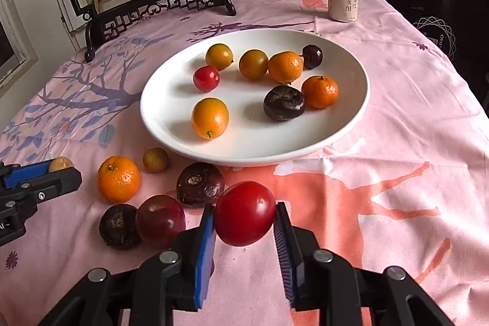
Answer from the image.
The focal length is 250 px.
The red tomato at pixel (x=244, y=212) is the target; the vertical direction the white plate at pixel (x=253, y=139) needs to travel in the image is down.
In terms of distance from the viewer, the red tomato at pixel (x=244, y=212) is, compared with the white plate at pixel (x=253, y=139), closer.
